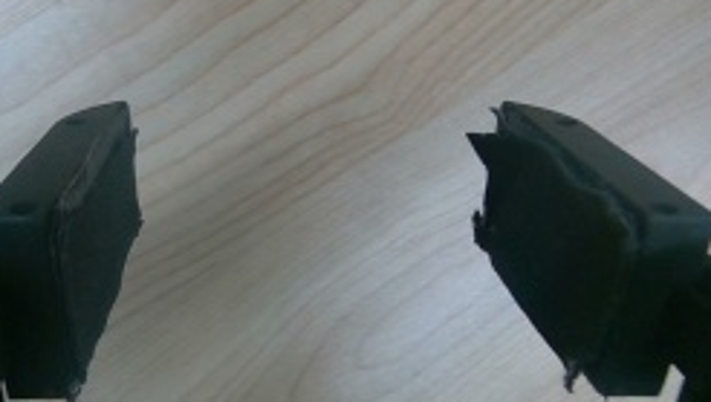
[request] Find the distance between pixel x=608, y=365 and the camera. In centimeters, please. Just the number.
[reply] 8.8
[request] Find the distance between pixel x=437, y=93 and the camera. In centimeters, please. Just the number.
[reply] 18.3
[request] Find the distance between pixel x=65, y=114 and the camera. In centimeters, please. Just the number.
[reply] 16.3
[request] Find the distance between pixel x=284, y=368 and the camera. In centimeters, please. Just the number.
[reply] 17.1
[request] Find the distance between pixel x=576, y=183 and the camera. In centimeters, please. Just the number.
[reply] 9.0
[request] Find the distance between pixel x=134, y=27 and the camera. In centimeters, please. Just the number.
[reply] 16.8
